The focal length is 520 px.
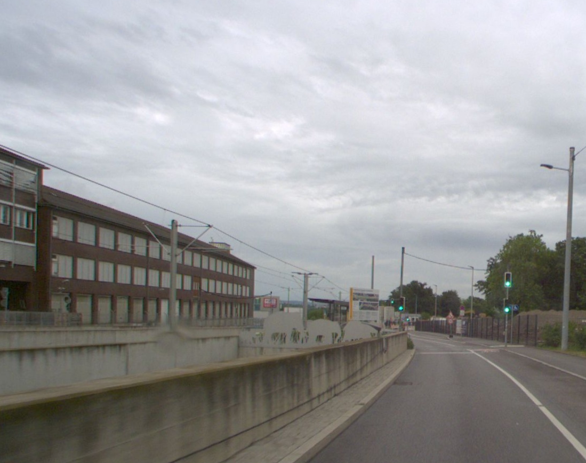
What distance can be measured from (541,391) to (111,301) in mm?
76003

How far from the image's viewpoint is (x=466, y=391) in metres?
10.7

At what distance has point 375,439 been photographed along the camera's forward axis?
6440 millimetres

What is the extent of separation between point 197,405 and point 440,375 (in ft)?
35.8

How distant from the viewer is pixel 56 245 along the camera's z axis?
71.2 metres

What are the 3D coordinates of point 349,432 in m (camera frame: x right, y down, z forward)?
(0.75, 2.74, 7.02)

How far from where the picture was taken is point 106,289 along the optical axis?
262ft

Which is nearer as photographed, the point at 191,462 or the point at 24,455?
the point at 24,455

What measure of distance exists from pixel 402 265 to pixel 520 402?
82.5 feet

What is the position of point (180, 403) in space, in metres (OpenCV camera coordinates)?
(-0.91, 1.45, 4.72)

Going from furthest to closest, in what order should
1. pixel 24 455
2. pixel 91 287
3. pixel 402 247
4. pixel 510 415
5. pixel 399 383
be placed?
pixel 91 287, pixel 402 247, pixel 399 383, pixel 510 415, pixel 24 455

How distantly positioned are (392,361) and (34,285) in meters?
58.8

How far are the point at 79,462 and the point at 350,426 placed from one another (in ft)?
15.0

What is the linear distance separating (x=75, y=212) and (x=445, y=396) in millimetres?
69537

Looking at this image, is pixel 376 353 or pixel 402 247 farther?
pixel 402 247

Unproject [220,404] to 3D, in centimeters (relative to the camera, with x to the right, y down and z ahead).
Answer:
(-69, 169, 541)

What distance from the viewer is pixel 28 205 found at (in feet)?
227

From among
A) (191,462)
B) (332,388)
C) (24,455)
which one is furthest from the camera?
(332,388)

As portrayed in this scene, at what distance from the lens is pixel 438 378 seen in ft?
44.1

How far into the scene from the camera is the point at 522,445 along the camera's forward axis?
5563 millimetres

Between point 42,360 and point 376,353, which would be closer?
point 376,353

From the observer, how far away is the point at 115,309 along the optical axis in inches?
3220

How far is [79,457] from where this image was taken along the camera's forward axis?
11.9ft
